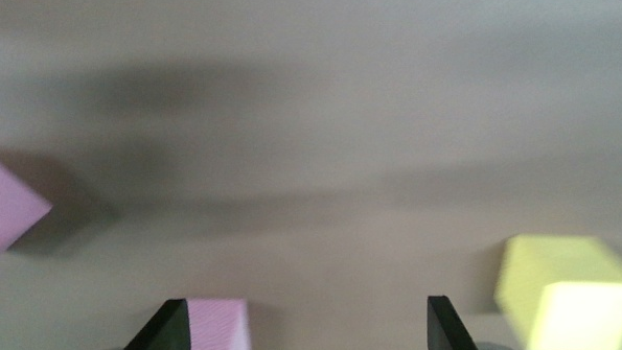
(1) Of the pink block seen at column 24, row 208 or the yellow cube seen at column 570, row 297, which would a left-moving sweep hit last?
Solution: the pink block
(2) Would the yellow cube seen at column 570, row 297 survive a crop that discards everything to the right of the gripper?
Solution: no
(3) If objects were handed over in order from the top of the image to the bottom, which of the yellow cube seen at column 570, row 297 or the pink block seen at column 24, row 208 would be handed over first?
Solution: the pink block
